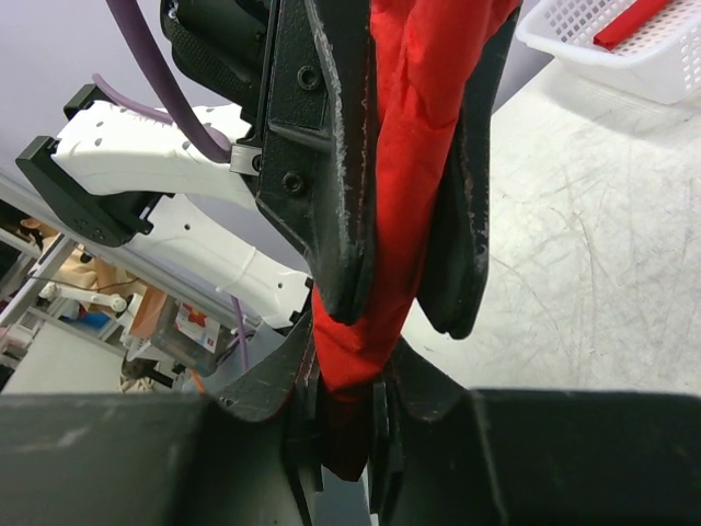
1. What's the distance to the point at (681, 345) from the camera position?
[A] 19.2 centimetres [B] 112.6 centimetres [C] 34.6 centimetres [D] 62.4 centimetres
C
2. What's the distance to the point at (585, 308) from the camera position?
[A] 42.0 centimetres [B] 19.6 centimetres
A
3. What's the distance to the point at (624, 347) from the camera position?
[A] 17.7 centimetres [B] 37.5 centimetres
B
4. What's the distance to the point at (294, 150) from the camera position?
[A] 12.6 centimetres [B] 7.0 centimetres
A
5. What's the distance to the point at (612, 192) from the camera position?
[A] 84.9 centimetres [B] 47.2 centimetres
B
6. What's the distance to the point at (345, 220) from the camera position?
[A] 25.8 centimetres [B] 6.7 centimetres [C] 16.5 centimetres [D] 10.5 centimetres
B
